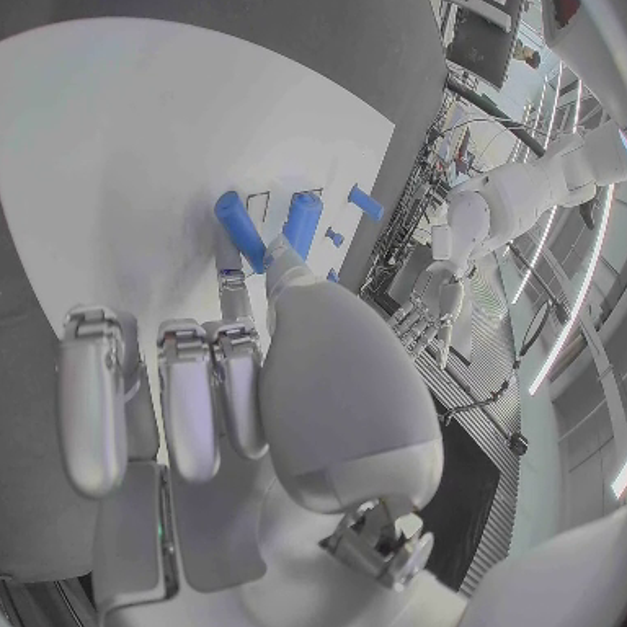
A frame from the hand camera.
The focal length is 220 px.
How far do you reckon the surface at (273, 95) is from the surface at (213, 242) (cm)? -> ~8.3 cm
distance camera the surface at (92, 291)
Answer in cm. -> ~7.1 cm
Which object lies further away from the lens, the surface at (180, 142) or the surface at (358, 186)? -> The surface at (358, 186)
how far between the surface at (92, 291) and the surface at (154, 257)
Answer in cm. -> ~3.7 cm
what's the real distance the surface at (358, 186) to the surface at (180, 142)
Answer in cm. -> ~24.1 cm
